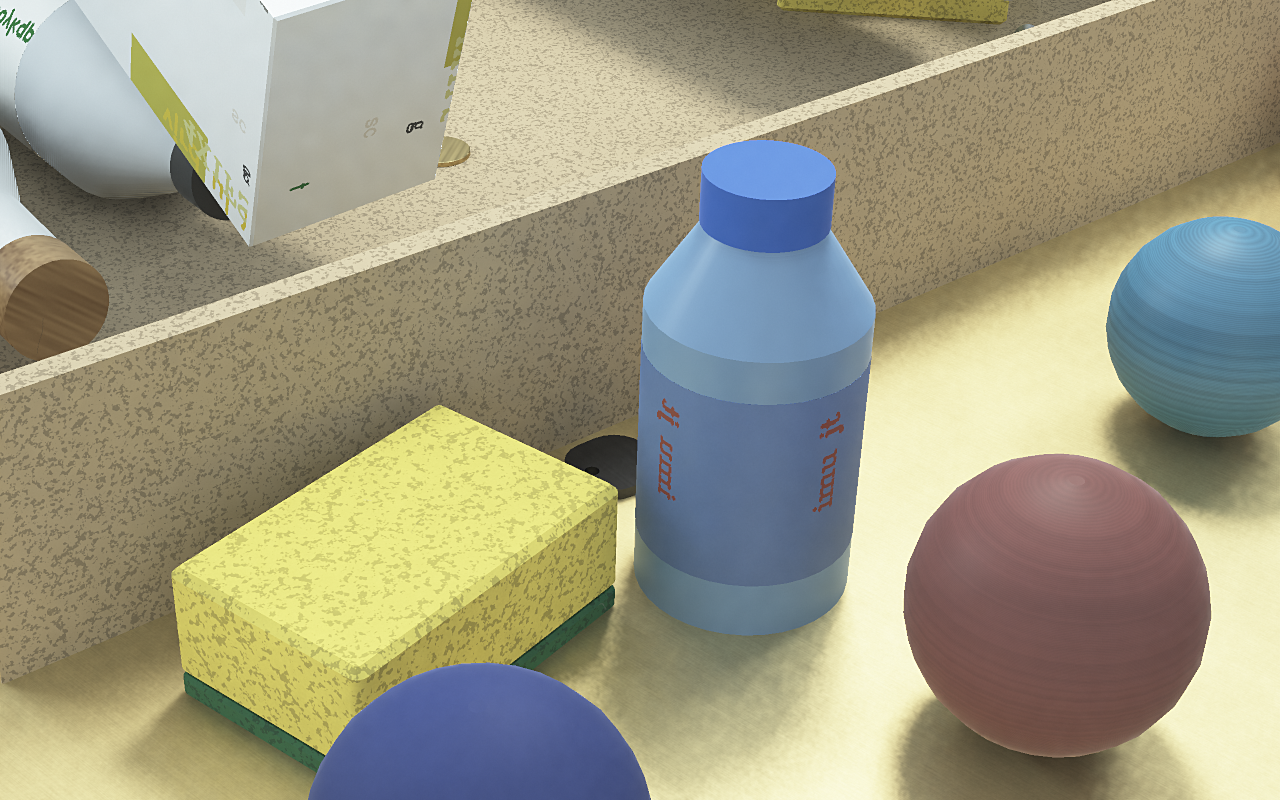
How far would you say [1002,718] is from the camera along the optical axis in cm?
43.3

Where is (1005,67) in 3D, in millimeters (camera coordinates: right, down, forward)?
(110, -100, 613)

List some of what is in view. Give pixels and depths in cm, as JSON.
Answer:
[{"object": "ball", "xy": [1057, 605], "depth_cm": 42.0}]

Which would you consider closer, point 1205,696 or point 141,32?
point 1205,696

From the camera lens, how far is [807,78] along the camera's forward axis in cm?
76.5

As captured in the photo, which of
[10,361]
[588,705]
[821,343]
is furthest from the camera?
[10,361]

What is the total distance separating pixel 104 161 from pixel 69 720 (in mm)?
227

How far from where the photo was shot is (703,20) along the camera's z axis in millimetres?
810

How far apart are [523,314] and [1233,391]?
0.618 ft

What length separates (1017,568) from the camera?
1.391ft

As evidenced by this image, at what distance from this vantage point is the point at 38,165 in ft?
2.250

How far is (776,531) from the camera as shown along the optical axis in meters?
0.477

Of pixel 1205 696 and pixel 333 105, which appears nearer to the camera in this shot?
pixel 1205 696

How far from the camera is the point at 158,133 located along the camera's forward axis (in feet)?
2.025

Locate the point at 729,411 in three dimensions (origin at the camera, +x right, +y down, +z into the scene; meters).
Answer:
(0.020, 0.003, 0.459)

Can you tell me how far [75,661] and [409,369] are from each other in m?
0.106

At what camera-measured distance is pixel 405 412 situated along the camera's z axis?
0.515m

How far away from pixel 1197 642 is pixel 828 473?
92 millimetres
